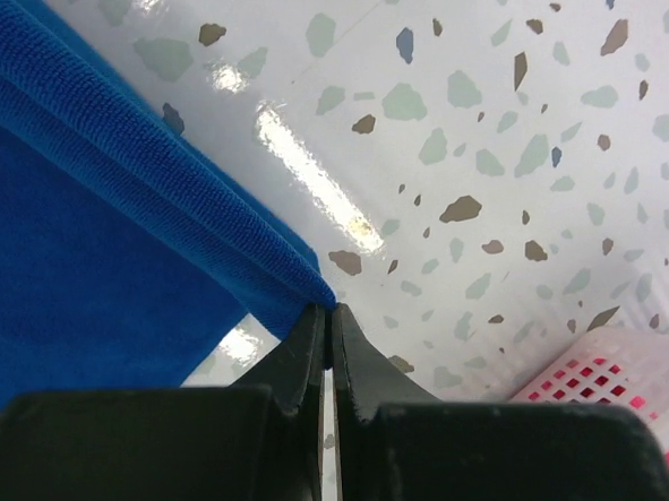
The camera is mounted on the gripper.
the spot at pixel <275, 175> vs the spot at pixel <471, 455> depth delta (cm) ... 19.3
the spot at pixel <216, 186> depth (from camera) (cm) ... 13.6
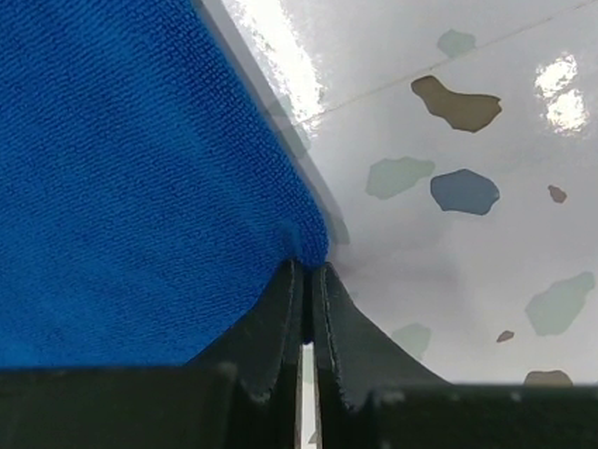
the spot at pixel <401, 268> vs the spot at pixel <335, 59> depth delta (cm) ... 2.6
the spot at pixel <166, 186> depth (from camera) (cm) ... 14.3
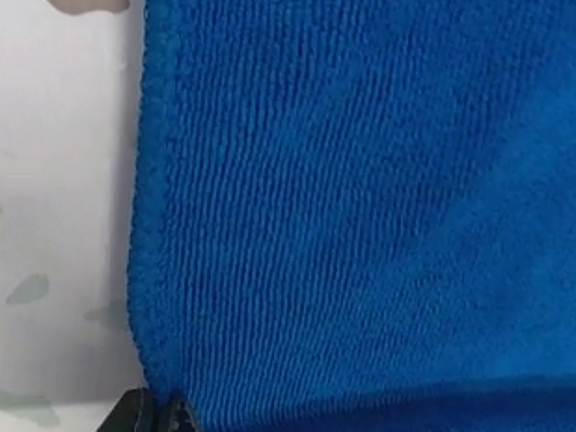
the spot at pixel <468, 278> depth (from camera) (cm) ... 15.7
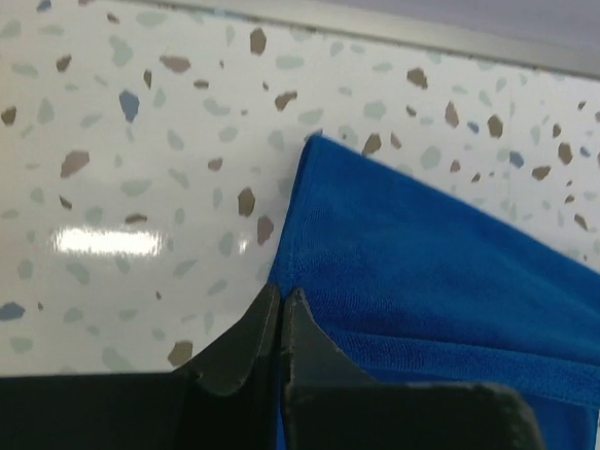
the spot at pixel <418, 92> depth (from camera) (cm) ... 31.8
